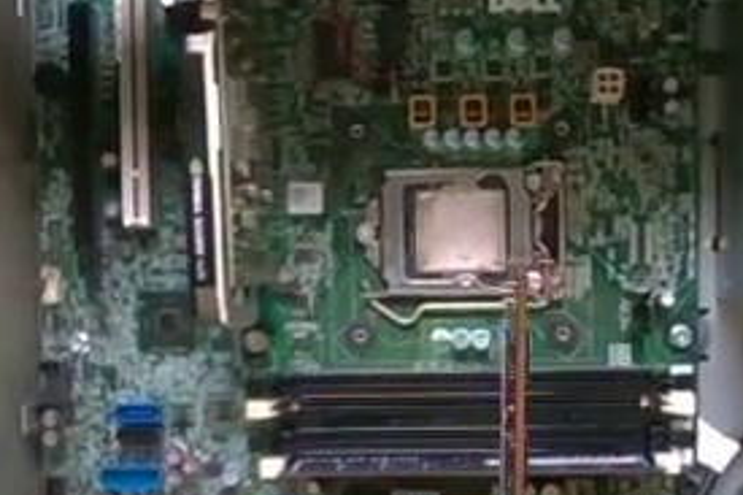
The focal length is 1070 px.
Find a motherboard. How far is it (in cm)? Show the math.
Location: (312, 125)
Edge pixels: (39, 215), (698, 215)
Span in pixels = 698 - 39 = 659 px
True span ≈ 24.4 cm
Depth = focal length * true span / span in pixels = 1070 * 24.4 / 659 = 39.6 cm
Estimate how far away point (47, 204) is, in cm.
39.6
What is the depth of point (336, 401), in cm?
39.3
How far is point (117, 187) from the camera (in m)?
0.387
